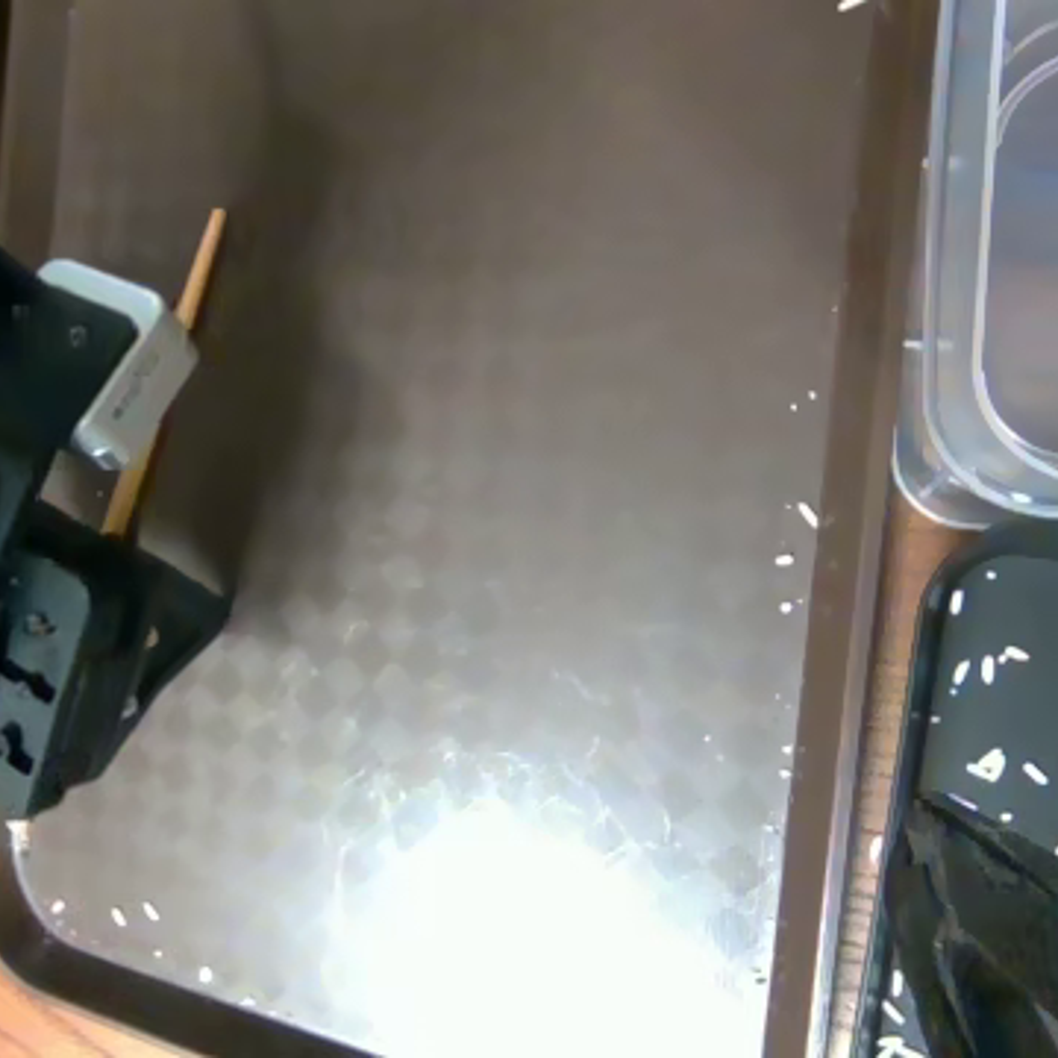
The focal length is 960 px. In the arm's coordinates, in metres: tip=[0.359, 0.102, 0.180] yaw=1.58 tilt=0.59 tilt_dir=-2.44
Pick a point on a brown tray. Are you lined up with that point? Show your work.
Brown tray: pixel (650, 442)
Where the gripper would land: (672, 660)
Gap right in the image ≈ -0.005 m
Gap up in the image ≈ 0.061 m
Image right, in the arm's axes = (cos(yaw), sin(yaw)) = (cos(1.58), sin(1.58)) = (-0.009, 1.000)
Image up, in the arm's axes = (-sin(yaw), cos(yaw)) = (-1.000, -0.009)
Move = gap right * image right + gap up * image up = -0.005 * (-0.009, 1.000) + 0.061 * (-1.000, -0.009) = (-0.061, -0.006) m
New position = tip + move = (0.359, 0.102) + (-0.061, -0.006) = (0.298, 0.096) m
Distance to move = sqrt((-0.061)^2 + (-0.006)^2) = 0.061 m
Lined up (within 0.02 m)? 0.061 >= 0.02, so no
